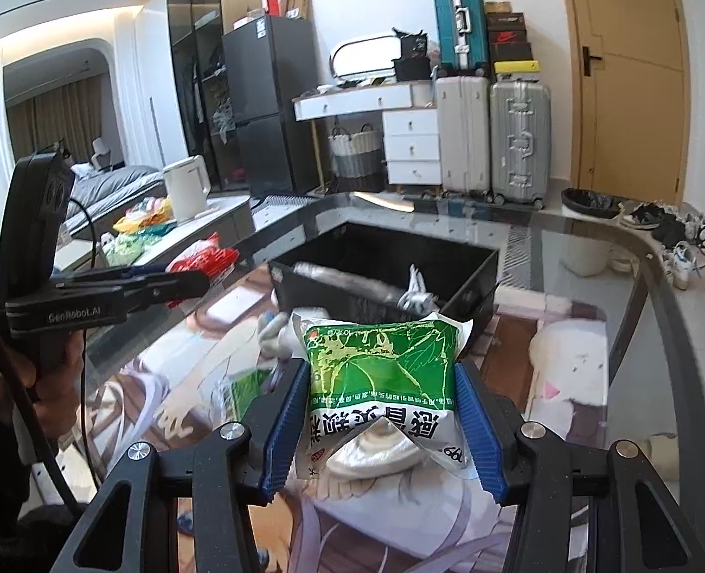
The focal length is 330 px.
### How far back from the lens is the printed cartoon mat at pixel (366, 534)? No need to be exact.
16 centimeters

### camera to the green-and-white foil sachet at pixel (383, 376) distance pls
No need to be exact.
11 centimeters

### Tell me how far it is between the printed cartoon mat at pixel (366, 534) and the green-and-white foil sachet at pixel (383, 376). No need to be exact.
12 centimeters

